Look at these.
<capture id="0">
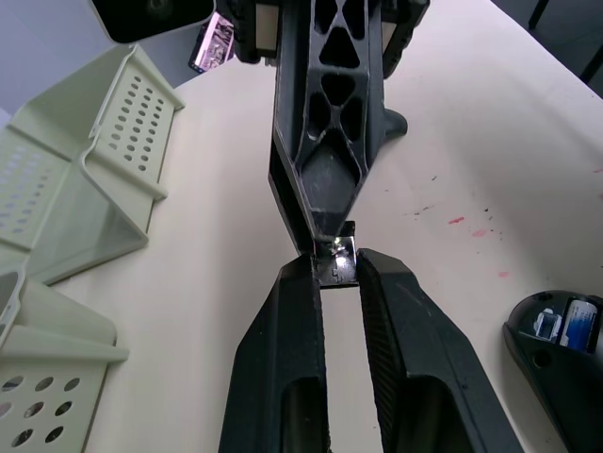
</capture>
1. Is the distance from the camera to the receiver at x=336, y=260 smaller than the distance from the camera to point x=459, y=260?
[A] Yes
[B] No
A
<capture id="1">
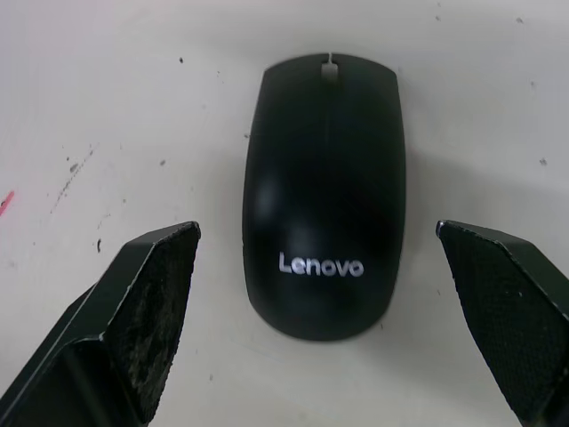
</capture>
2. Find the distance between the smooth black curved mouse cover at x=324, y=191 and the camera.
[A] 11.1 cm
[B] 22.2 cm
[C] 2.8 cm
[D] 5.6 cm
A
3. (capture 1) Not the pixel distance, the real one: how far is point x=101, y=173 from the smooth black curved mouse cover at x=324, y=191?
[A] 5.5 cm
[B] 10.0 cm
B
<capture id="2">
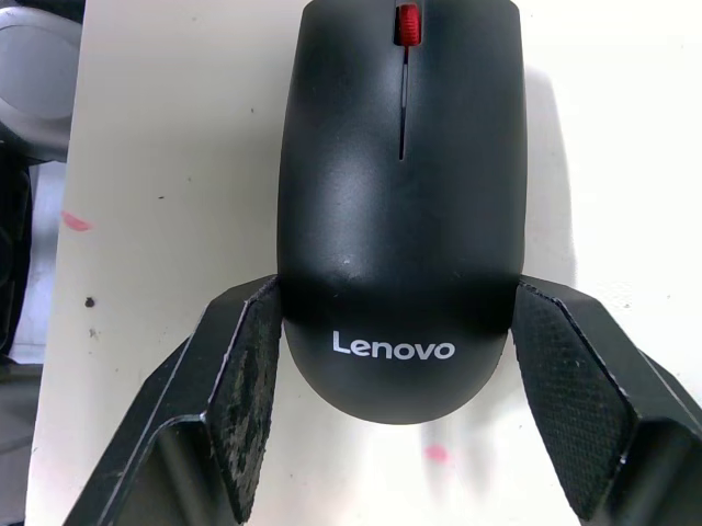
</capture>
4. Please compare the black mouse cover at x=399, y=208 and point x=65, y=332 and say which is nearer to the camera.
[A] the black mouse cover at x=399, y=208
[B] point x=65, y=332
A
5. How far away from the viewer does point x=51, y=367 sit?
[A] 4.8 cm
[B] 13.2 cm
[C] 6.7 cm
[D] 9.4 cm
B
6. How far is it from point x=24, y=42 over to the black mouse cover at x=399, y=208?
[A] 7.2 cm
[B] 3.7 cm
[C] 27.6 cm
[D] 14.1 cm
C
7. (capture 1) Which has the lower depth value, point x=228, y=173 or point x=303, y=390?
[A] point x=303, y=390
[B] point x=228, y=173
A
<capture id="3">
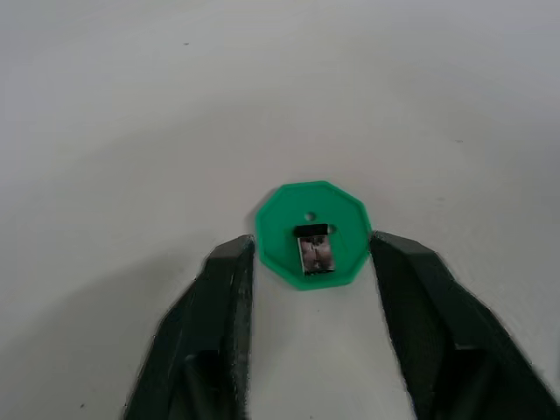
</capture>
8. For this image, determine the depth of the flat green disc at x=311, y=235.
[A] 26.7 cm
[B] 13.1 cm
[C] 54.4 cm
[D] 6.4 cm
B
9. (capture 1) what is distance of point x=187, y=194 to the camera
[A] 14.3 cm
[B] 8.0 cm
A
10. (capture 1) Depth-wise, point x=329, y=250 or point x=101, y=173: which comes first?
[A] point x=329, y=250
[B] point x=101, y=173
A
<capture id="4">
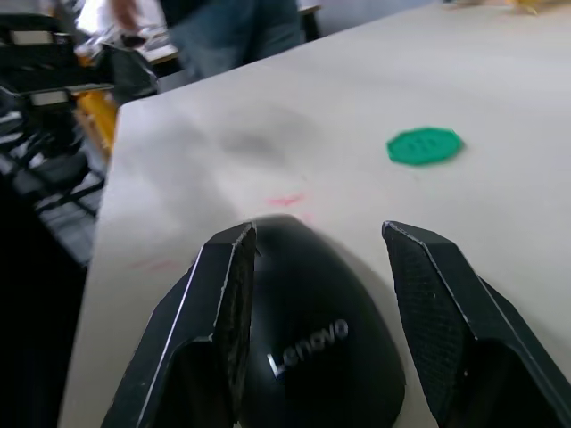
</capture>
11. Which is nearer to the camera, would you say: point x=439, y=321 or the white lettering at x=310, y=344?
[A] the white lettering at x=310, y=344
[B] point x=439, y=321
B
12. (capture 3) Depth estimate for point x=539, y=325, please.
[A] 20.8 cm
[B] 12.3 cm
B
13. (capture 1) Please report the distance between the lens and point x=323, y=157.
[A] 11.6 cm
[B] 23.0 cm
A
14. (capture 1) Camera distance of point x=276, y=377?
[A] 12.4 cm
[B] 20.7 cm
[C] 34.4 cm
A
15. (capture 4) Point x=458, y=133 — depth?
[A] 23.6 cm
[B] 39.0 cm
A
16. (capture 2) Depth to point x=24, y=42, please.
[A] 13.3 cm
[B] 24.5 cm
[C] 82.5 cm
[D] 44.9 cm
B
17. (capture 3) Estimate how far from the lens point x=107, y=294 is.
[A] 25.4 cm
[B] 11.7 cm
B
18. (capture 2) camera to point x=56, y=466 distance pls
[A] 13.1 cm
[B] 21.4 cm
A
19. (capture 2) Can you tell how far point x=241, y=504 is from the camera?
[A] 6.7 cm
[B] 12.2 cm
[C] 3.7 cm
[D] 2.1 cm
A
